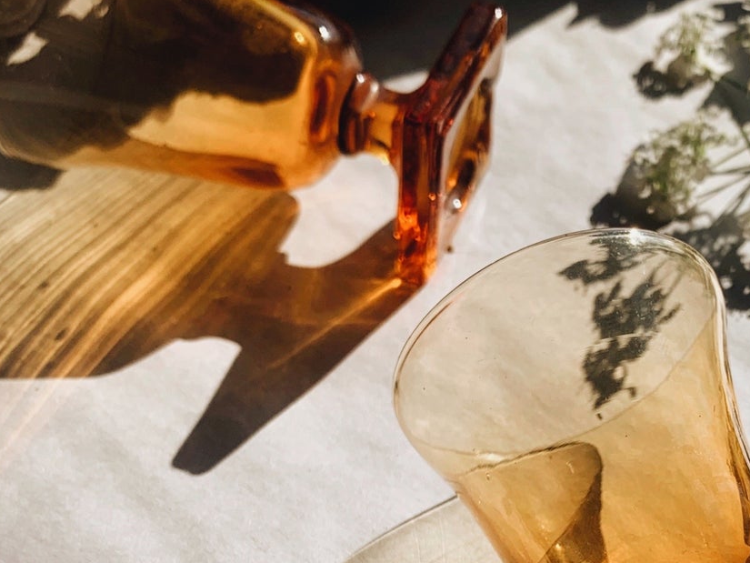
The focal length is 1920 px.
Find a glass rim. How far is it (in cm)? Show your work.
Pixel: (554, 242)
Opposite edges: (400, 351), (704, 260)
Size in the image = sqrt((704 - 400)**2 + (351 - 260)**2) = 317 px
Actual size ~ 5.3 cm
Depth = focal length * actual size / size in the image = 1920 * 5.3 / 317 = 32.1 cm
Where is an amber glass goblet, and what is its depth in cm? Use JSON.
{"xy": [645, 545], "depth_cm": 30.9}
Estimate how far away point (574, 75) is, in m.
0.442
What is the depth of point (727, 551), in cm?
31.3
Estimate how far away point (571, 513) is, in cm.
30.6
